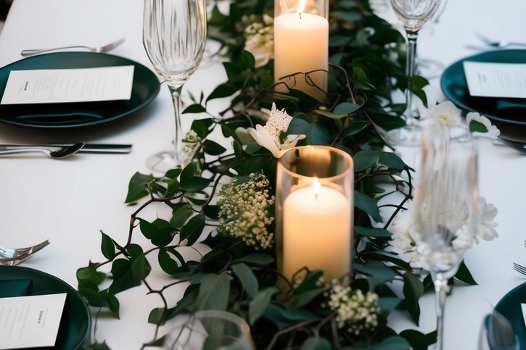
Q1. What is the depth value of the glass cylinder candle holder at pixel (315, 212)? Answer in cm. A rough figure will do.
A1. The camera sees the glass cylinder candle holder at pixel (315, 212) at a depth of 148 centimetres.

